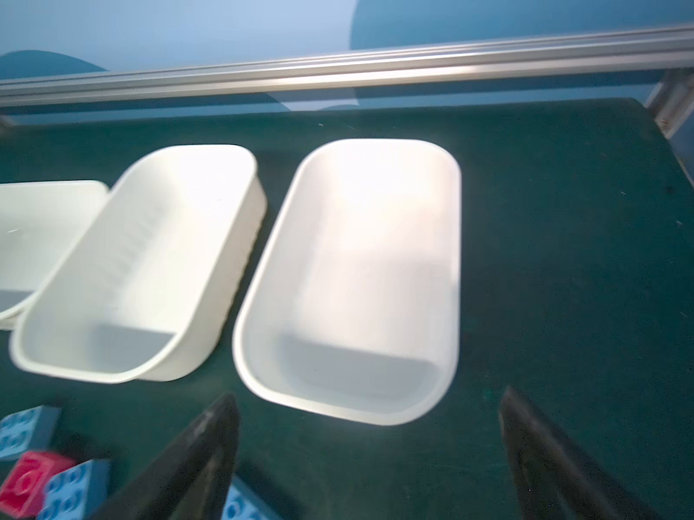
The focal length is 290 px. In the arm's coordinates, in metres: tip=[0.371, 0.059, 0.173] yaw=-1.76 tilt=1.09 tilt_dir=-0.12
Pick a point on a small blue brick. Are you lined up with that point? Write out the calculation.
Small blue brick: at (27, 428)
Spot straight below the gripper: (388, 438)
Gap right in the picture ≈ -0.310 m
Gap up in the picture ≈ 0.012 m
Picture right, in the arm's axes = (cos(yaw), sin(yaw)) = (cos(-1.76), sin(-1.76)) = (-0.188, -0.982)
Picture up, in the arm's axes = (-sin(yaw), cos(yaw)) = (0.982, -0.188)
Move = gap right × picture right + gap up × picture up = -0.310 × (-0.188, -0.982) + 0.012 × (0.982, -0.188) = (0.070, 0.302) m
Target = tip + move = (0.371, 0.059) + (0.070, 0.302) = (0.441, 0.361) m
Distance to move = √(0.070² + 0.302²) = 0.310 m
Lined up (within 0.02 m)? 0.310 ≥ 0.02, so no
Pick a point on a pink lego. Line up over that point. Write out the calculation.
Pink lego: at (18, 499)
Spot straight below the gripper: (388, 438)
Gap right in the picture ≈ -0.284 m
Gap up in the picture ≈ -0.032 m
Picture right, in the arm's axes = (cos(yaw), sin(yaw)) = (cos(-1.76), sin(-1.76)) = (-0.188, -0.982)
Picture up, in the arm's axes = (-sin(yaw), cos(yaw)) = (0.982, -0.188)
Move = gap right × picture right + gap up × picture up = -0.284 × (-0.188, -0.982) + (-0.032) × (0.982, -0.188) = (0.022, 0.285) m
Target = tip + move = (0.371, 0.059) + (0.022, 0.285) = (0.393, 0.344) m
Distance to move = √(0.022² + 0.285²) = 0.286 m
Lined up before the move (within 0.02 m)? 0.286 ≥ 0.02, so no
